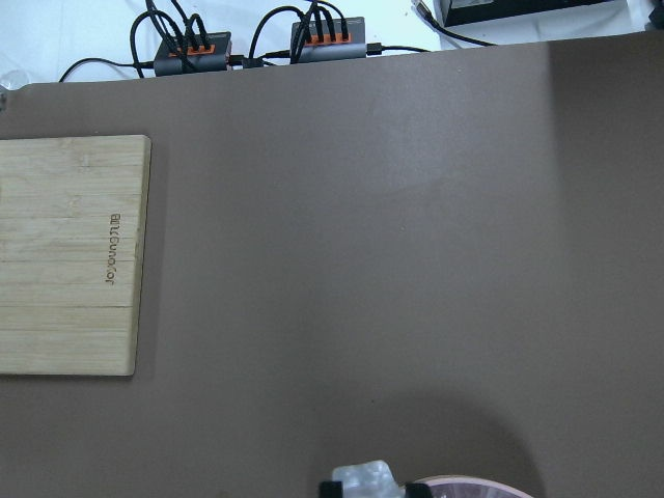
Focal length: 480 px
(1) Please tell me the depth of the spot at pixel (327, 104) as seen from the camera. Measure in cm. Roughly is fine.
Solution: 49cm
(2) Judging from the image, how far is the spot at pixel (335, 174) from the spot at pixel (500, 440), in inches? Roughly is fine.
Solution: 11in
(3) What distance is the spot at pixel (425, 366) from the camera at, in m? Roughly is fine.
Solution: 0.44m
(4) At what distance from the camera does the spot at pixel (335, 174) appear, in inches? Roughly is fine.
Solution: 19in
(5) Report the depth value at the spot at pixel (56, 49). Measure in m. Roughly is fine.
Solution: 0.66m
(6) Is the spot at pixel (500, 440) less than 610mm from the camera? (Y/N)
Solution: Y
